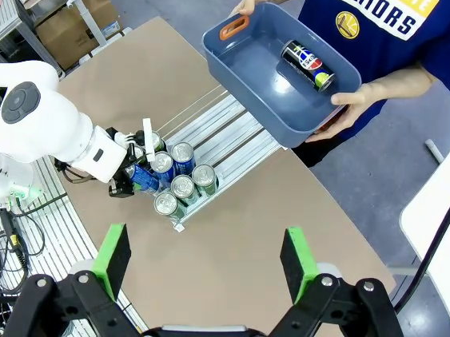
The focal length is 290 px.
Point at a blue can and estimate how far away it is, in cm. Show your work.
Pixel: (163, 168)
Opposite edges: (155, 174), (173, 163)
Size in pixels = √((173 − 155)² + (174 − 163)²) = 21 px
Real size ≈ 4.9 cm
Distance = focal length × real size ÷ size in pixels = 290 × 4.9 ÷ 21 = 67.7 cm
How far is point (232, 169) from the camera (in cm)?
76.6
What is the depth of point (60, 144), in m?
0.39
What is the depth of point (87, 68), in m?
0.95
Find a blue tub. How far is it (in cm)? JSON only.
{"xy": [243, 45], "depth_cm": 62.1}
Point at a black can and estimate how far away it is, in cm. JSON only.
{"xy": [298, 57], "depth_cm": 54.5}
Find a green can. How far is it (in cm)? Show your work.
Pixel: (205, 179)
Opposite edges: (196, 184), (216, 174)
Size in pixels = √((216 − 196)² + (184 − 174)²) = 22 px
Real size ≈ 4.9 cm
Distance = focal length × real size ÷ size in pixels = 290 × 4.9 ÷ 22 = 64.6 cm
